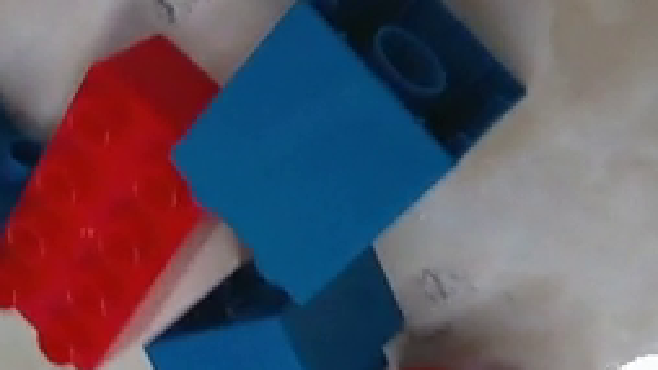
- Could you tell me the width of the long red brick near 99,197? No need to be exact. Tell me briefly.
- The breadth of the long red brick near 99,197 is about 3 cm.
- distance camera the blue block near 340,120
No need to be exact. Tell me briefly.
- In camera coordinates, the blue block near 340,120 has a depth of 14 cm.
